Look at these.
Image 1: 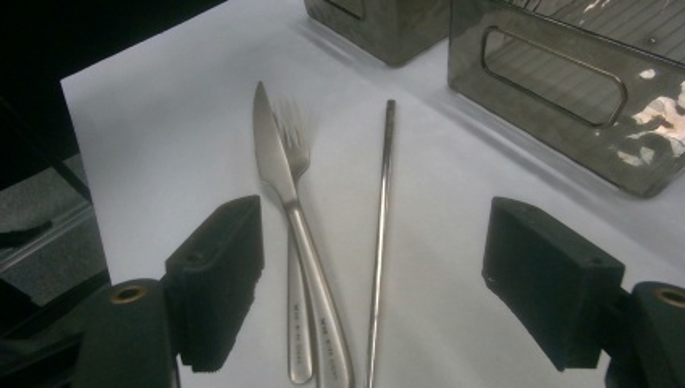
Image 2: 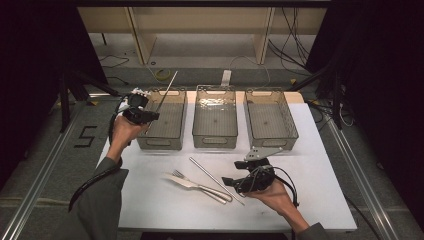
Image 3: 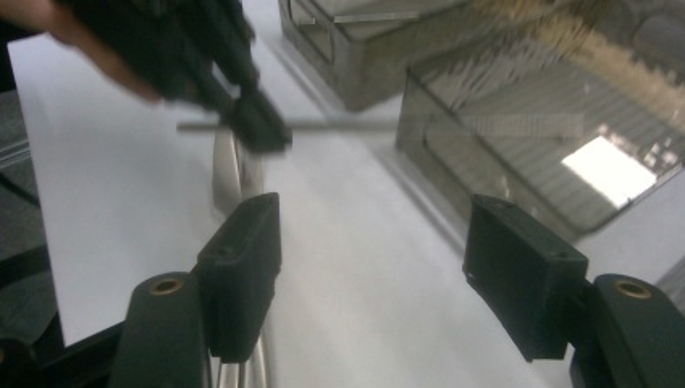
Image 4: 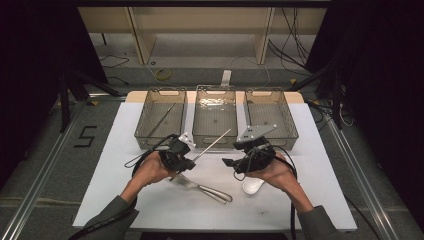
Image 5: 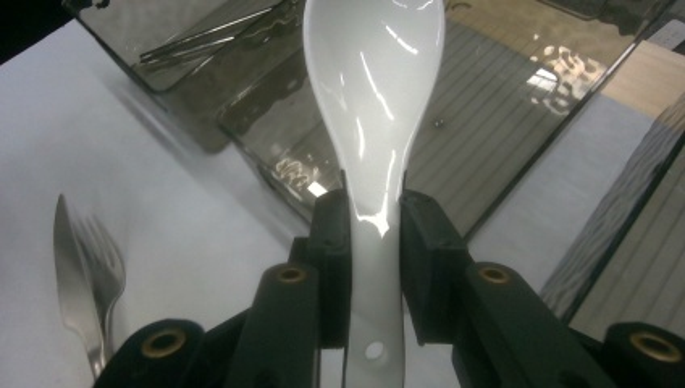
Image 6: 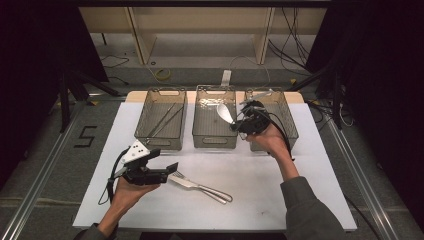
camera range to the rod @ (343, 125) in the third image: 12.5 in
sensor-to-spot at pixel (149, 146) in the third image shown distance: 12.0 in
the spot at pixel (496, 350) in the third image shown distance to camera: 8.6 in
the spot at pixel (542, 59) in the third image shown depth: 13.4 in
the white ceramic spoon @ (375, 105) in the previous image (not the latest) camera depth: 3.7 in
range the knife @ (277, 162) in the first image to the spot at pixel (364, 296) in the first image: 4.2 in
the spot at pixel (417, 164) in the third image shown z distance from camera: 11.3 in
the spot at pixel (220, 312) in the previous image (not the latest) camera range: 9.2 in
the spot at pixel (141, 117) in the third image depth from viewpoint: 12.7 in
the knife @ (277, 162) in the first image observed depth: 9.3 in
